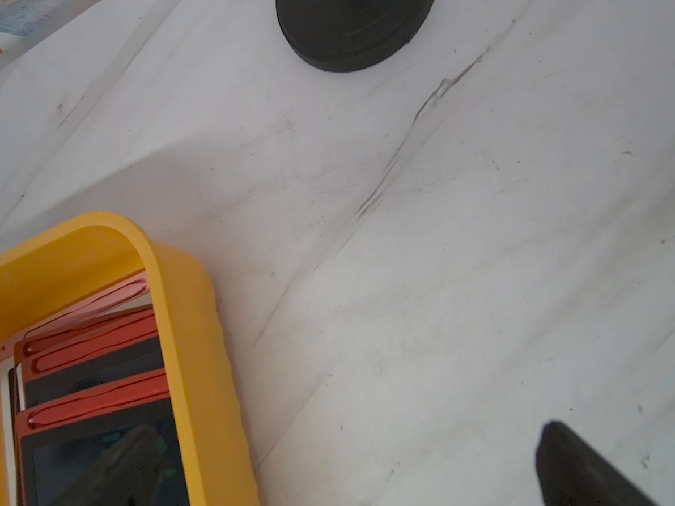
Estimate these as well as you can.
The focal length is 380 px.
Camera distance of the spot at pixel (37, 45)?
36.8 centimetres
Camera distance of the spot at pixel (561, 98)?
20.7 centimetres
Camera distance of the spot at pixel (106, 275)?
26.4 centimetres
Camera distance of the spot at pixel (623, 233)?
19.1 centimetres
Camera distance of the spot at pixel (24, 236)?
33.7 centimetres
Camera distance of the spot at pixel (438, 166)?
22.5 centimetres
